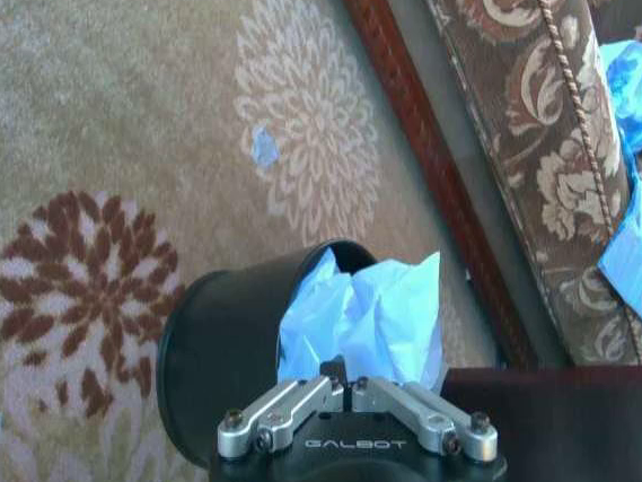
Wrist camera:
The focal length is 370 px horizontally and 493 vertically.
Camera distance of point (300,419)? Give it in cm.

14.3 centimeters

Next, the distance between point (161,210) and point (210,133). Give it in cm.

13.7 centimeters

Taking point (229,326) as the reference, how far behind it is point (210,133) in depth? Give it in cm.

19.8 centimeters

Estimate the real-world distance between point (332,79) and point (52,186). Give it in cm.

60.7 centimeters

What's the camera's distance to point (52,186)? Give it in cm.

44.8 centimeters

Length of the straight line joining point (229,326) and point (300,419)? Give it in cm.

29.7 centimeters

In terms of depth, which comes first from the camera: point (332,79) or point (161,210)?

Point (161,210)

